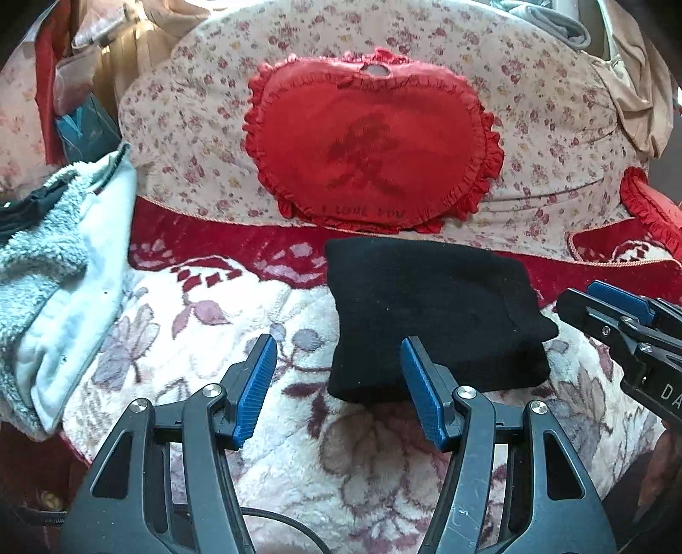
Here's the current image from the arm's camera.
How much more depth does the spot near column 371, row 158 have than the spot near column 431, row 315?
approx. 152 mm
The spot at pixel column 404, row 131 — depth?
approx. 327 mm
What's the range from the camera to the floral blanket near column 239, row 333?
approx. 244 mm
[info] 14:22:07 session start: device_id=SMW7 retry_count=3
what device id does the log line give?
SMW7
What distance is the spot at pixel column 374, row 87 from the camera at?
approx. 294 mm
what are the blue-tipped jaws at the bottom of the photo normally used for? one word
gripping
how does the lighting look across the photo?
bright in the middle, darker at the corners
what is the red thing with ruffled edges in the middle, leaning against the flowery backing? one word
cushion
